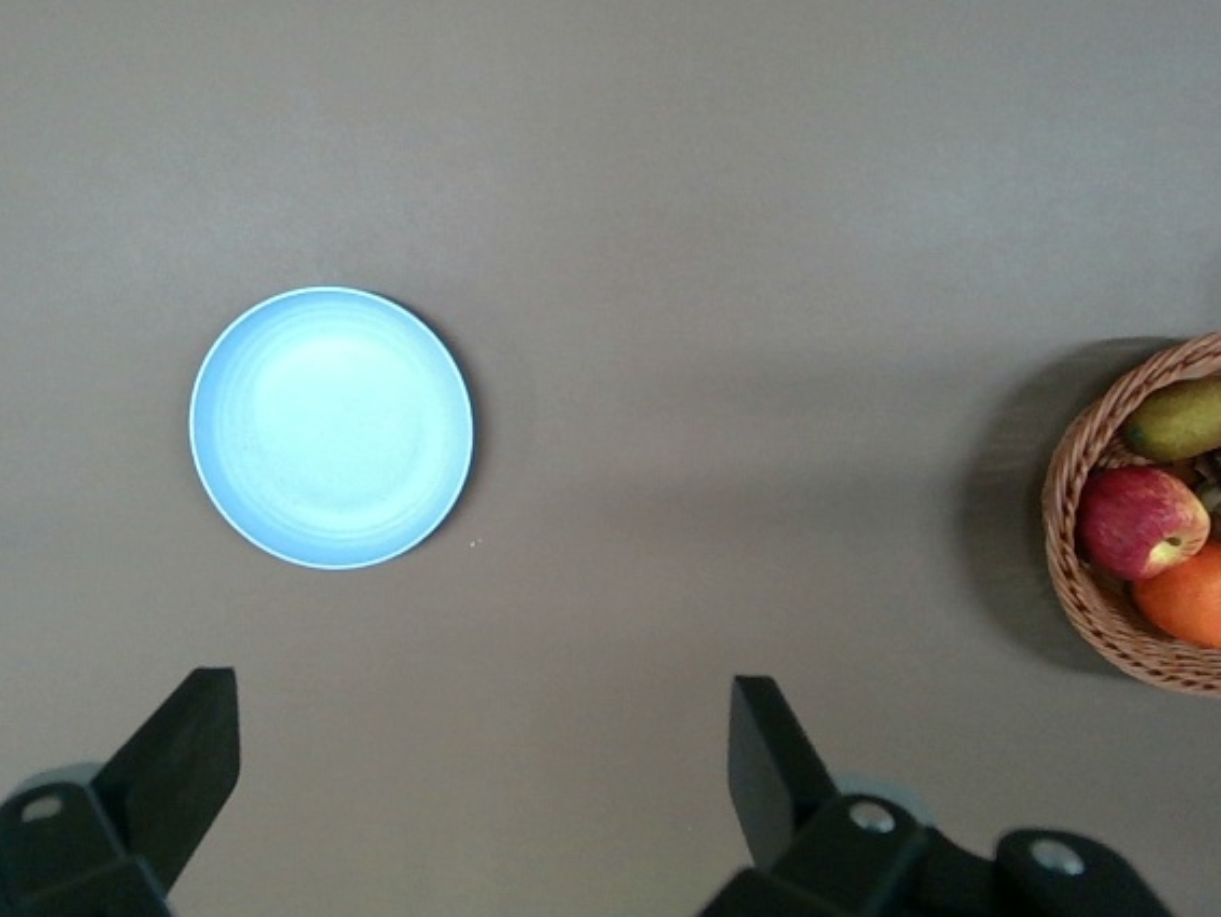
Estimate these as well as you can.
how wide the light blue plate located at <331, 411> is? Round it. Roughly 20 cm.
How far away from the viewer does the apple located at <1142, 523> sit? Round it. Roughly 52 cm.
